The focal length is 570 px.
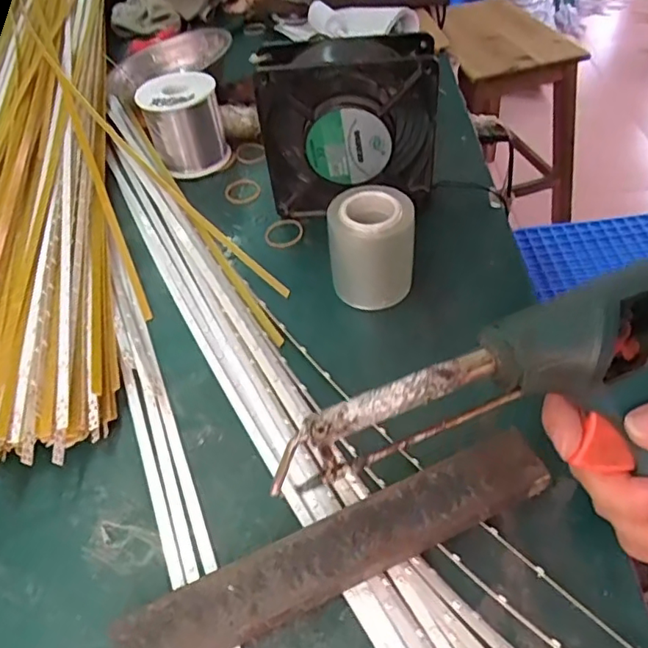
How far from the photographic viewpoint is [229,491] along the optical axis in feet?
0.989

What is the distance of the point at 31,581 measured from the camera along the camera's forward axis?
27.8 centimetres

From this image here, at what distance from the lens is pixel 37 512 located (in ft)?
0.991

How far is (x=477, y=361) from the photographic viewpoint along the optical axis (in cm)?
23.9

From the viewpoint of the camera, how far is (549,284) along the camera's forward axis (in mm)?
1049

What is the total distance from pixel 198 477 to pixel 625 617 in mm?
213

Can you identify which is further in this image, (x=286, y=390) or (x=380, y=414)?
(x=286, y=390)

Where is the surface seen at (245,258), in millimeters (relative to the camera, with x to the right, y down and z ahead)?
(-57, -47, 409)

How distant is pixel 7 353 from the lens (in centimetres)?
34.1

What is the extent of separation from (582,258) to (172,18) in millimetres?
821

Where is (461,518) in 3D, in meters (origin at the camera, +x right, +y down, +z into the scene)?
(0.062, 0.089, 0.259)

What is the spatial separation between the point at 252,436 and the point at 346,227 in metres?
0.135

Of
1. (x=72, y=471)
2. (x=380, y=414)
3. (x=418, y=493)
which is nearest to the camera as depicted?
(x=380, y=414)

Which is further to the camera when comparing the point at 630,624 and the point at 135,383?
the point at 135,383

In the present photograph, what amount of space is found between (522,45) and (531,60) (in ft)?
0.115

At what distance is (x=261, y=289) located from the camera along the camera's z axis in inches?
15.68

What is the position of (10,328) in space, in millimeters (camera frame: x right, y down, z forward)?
(-195, 3, 354)

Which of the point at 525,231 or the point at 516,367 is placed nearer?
the point at 516,367

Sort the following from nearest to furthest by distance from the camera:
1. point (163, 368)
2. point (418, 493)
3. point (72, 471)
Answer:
point (418, 493) → point (72, 471) → point (163, 368)

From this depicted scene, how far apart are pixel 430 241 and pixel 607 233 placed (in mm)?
856

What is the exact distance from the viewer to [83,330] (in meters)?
0.358

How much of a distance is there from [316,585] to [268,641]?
0.035 metres

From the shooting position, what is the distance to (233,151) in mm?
518
